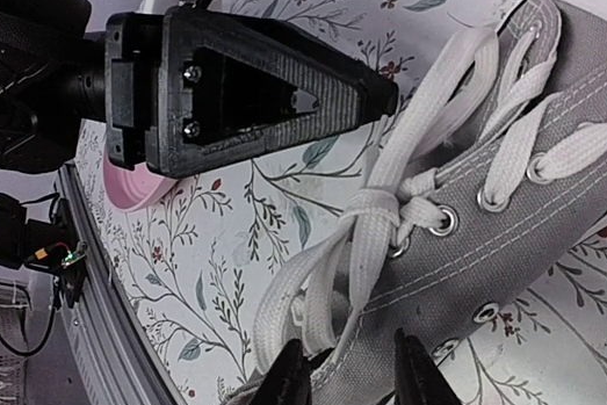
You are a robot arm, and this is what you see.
Query: Say how the jaws should travel, in their own frame, to arrive at the grey sneaker at (x=578, y=109). Measure in cm. A rough figure will do. Count left and up and forward as positive.
Result: -6, +6, +3
